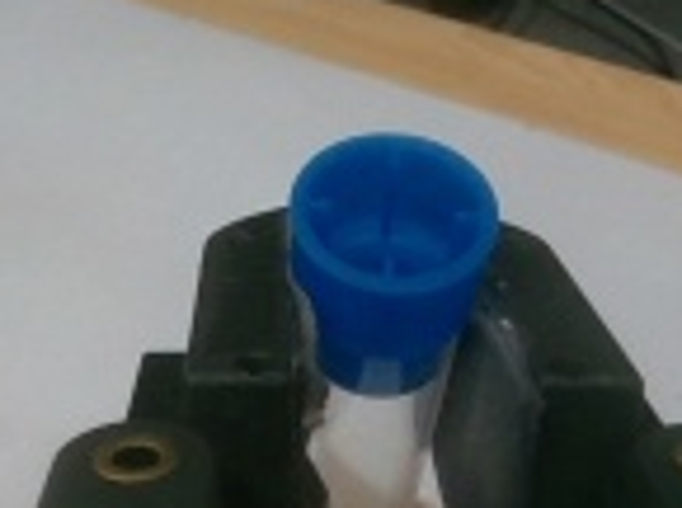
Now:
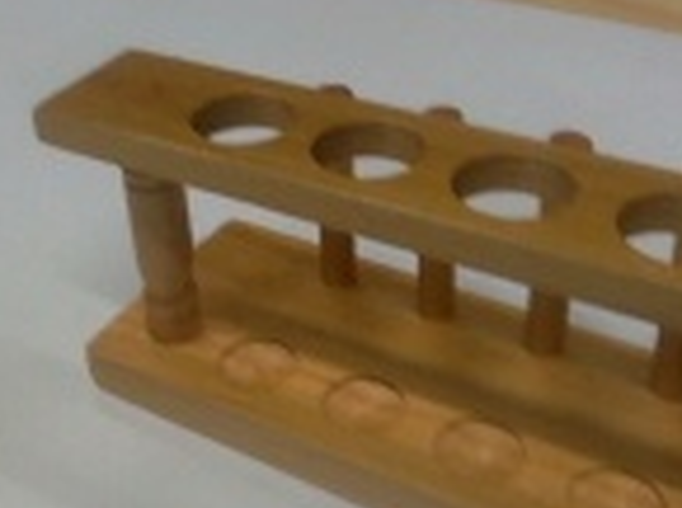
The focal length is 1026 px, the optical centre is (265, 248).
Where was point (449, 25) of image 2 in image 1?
[591, 199]
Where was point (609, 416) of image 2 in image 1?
out of view
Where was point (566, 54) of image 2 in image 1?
out of view
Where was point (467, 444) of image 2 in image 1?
out of view
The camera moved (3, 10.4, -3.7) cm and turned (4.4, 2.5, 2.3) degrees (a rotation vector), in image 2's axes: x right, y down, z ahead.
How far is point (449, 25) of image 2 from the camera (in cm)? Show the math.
Match in image 1: (591, 199)
Lens distortion: small
With the camera's turn undone = (591, 199) rotated by (-4.4, -2.5, -2.3) degrees = (541, 266)
Shift in y = 266 - 25 = 241 px
Pixels from centre = 266 - 248 = 18 px
Depth = (focal length * move down - pixels from centre * move ahead) / shift = (1026 * 10.4 - 18 * (-3.7)) / 241 = (10670.4 - (-66.6)) / 241 = 10737 / 241 = 44.6 cm
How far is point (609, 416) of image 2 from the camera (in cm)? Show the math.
Match in image 1: out of view, so can't triangulate
Estimated depth ~ 23.4 cm
